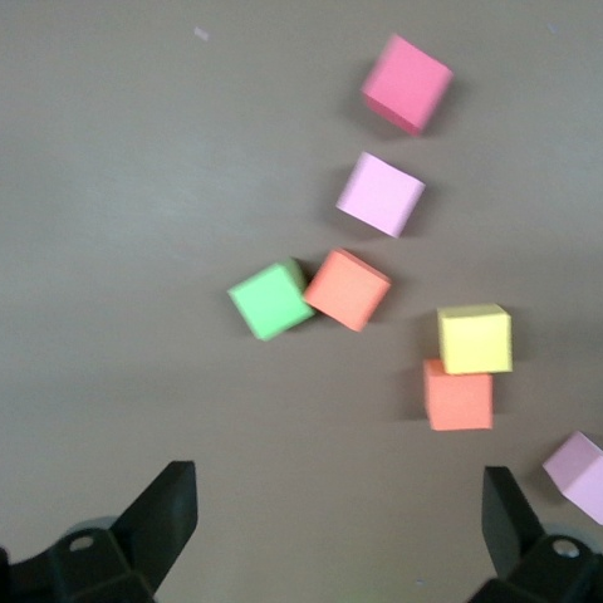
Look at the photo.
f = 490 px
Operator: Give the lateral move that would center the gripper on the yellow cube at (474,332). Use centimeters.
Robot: With respect to the gripper tips, the lateral displacement of the yellow cube at (474,332) is 11.3cm to the right.
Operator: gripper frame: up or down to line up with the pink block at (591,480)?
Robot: In the gripper's frame, pointing straight at the pink block at (591,480) requires the gripper to move down.
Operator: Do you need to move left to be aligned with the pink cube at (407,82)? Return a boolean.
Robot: false
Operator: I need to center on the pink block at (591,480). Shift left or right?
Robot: Measured against the claw, the pink block at (591,480) lies right.
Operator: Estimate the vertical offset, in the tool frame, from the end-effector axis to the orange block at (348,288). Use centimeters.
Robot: For the arm to point straight at the orange block at (348,288), its up/down shift in the end effector's frame is 5.2cm up.
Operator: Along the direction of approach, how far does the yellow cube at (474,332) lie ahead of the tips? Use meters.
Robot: The forward distance from the fingertips along the tool axis to the yellow cube at (474,332) is 0.326m.
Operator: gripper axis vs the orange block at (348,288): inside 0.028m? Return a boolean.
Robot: false
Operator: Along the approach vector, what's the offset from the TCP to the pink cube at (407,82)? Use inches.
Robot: Counting only the direction the gripper points, the pink cube at (407,82) is ahead of the jaw tips by 12.1in.
